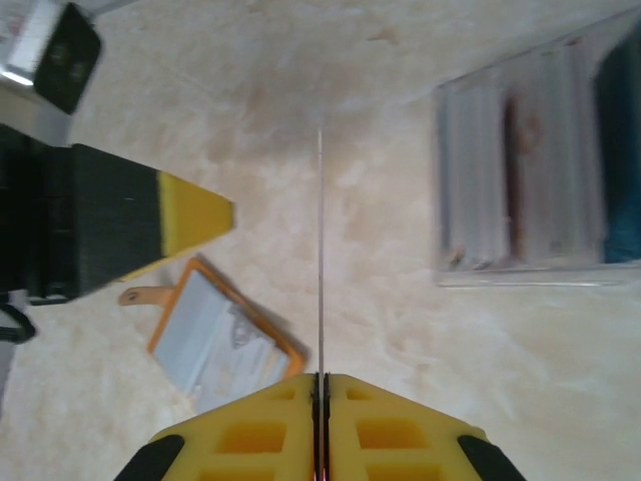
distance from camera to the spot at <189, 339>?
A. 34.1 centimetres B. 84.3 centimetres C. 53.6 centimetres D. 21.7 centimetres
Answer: A
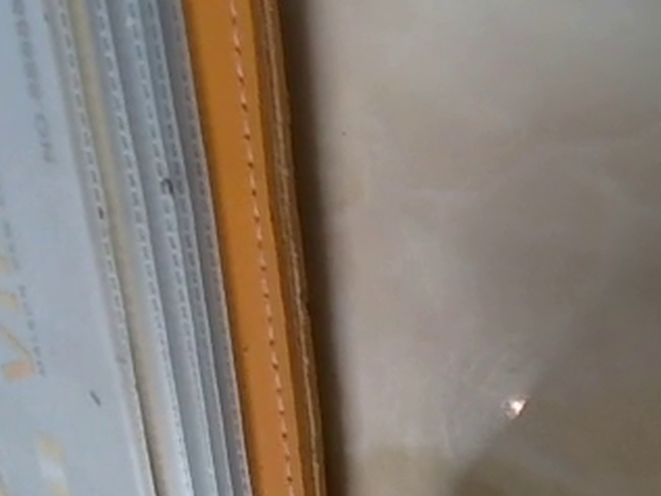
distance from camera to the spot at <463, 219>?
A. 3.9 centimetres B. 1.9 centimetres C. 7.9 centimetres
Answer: C
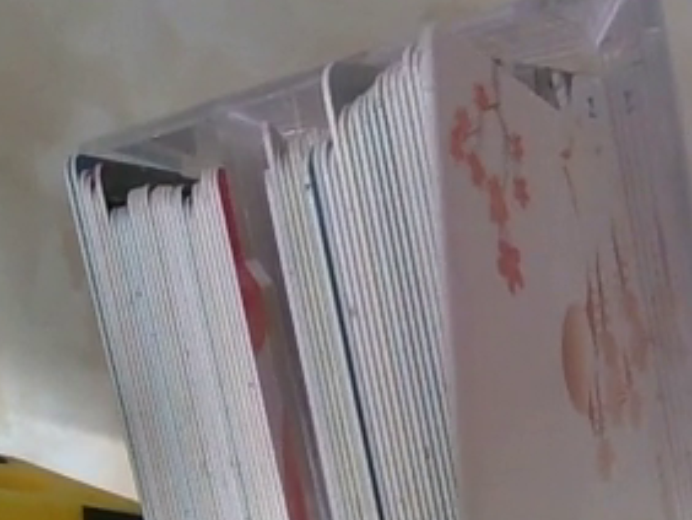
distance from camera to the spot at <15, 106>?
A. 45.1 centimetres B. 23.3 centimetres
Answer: B
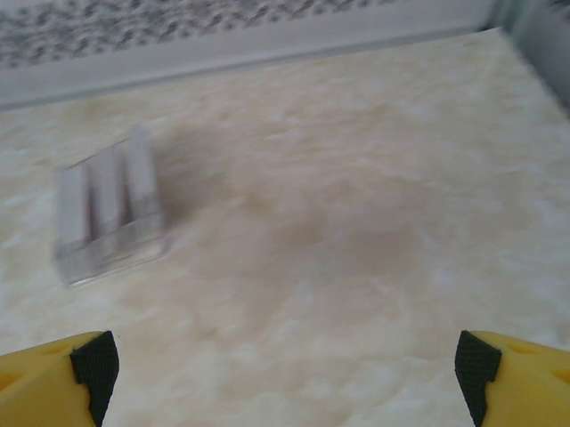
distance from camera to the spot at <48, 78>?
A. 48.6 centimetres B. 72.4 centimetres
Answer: A
